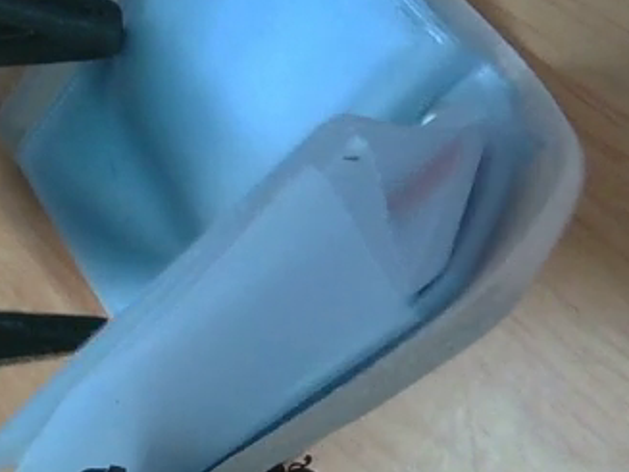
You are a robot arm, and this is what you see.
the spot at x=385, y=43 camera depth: 12.9 centimeters
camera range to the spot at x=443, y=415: 14.3 centimeters
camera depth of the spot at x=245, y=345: 9.9 centimeters
